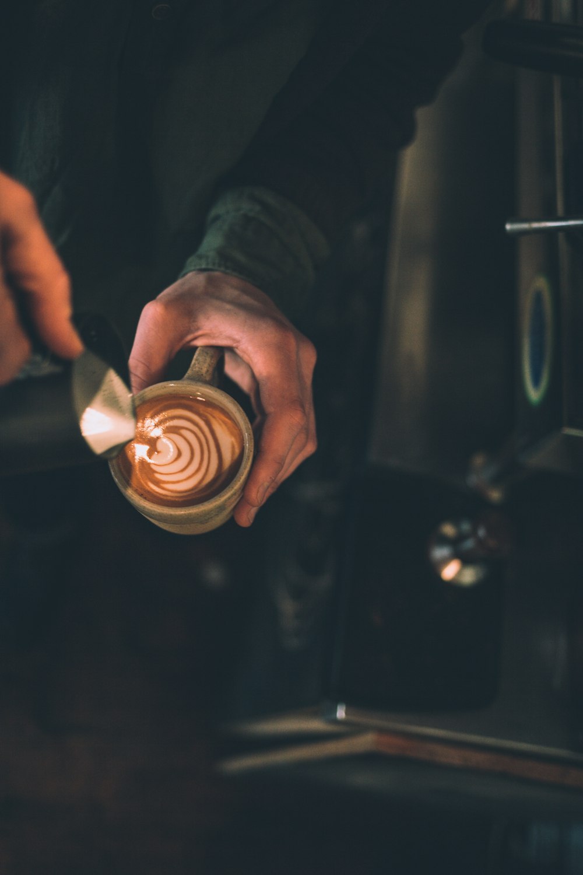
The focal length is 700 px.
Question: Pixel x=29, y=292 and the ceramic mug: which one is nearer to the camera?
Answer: Pixel x=29, y=292

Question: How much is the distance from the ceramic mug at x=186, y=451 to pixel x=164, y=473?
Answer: 2.0 cm

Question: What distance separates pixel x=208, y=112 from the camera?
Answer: 53.1 cm

